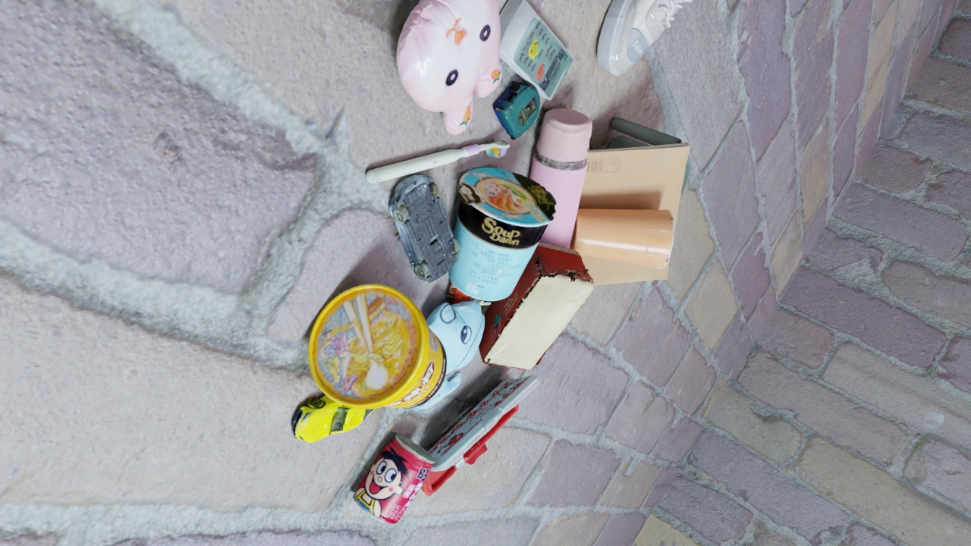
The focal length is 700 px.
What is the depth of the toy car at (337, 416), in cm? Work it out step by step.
Opposite edges: (293, 435), (373, 409)
Physical size ≈ 9.0 cm
Apparent size = √((373 − 293)² + (435 − 409)²) = 84 px
Distance = focal length × physical size ÷ apparent size = 700 × 9.0 ÷ 84 = 75.0 cm
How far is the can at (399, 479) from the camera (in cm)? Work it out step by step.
Opposite edges: (417, 445), (372, 514)
Physical size ≈ 10.4 cm
Apparent size = √((417 − 372)² + (514 − 445)²) = 82 px
Distance = focal length × physical size ÷ apparent size = 700 × 10.4 ÷ 82 = 88.8 cm
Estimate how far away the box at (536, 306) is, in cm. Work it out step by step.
Opposite edges: (576, 252), (490, 364)
Physical size ≈ 17.7 cm
Apparent size = √((576 − 490)² + (364 − 252)²) = 141 px
Distance = focal length × physical size ÷ apparent size = 700 × 17.7 ÷ 141 = 87.9 cm
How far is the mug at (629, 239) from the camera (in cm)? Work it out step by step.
Opposite edges: (575, 227), (672, 241)
Physical size ≈ 12.8 cm
Apparent size = √((672 − 575)² + (241 − 227)²) = 98 px
Distance = focal length × physical size ÷ apparent size = 700 × 12.8 ÷ 98 = 91.4 cm
